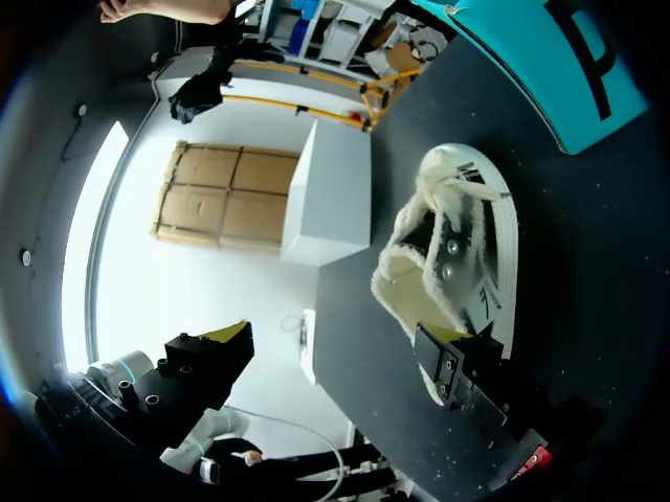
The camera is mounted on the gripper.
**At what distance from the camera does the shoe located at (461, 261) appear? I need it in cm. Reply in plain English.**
13 cm or so.

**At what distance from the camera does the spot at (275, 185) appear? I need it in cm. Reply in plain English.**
152 cm or so.

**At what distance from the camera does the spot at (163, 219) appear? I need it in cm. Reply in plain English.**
124 cm or so.

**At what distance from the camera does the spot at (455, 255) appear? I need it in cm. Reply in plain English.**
13 cm or so.

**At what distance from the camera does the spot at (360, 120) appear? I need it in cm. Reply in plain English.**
200 cm or so.

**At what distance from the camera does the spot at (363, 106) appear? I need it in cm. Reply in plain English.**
183 cm or so.

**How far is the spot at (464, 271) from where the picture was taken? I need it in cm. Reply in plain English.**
I'd say 13 cm.

